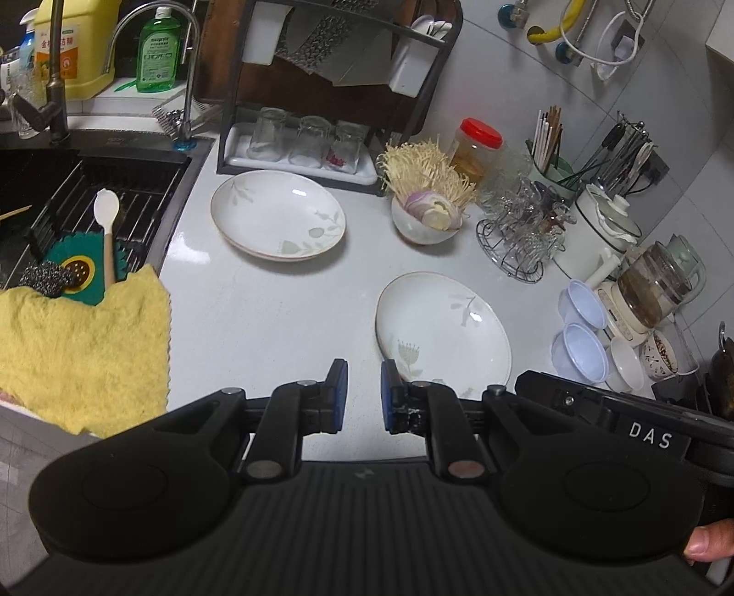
Query: Which is the far one, the deep plate located at (277, 223) or the yellow cloth located at (86, 348)?
Result: the deep plate
Query: Which lies at a shorter distance from the camera: the white countertop located at (275, 330) or the white bowl located at (421, 229)?
Result: the white countertop
Query: Identify whichever of the flatter floral plate located at (442, 332) and the dish rack located at (321, 91) lies farther from the camera.
Result: the dish rack
Query: Am I right that point (523, 125) is closer to the camera than point (162, 215), or not? True or false?
Result: false
Query: Say whether point (635, 302) is located less than 300mm from the camera that shot this. True or false?
Result: false
Query: From point (619, 327), how far is the deep plate located at (277, 223), in millimetres?
Result: roughly 702mm
Query: Compute the depth difference, point (619, 327) minus point (393, 19). Report lengths in millimetres.
Result: roughly 203mm
Query: camera to the white spoon located at (107, 208) distance pls
Report lengths in millimetres.
Result: roughly 432mm
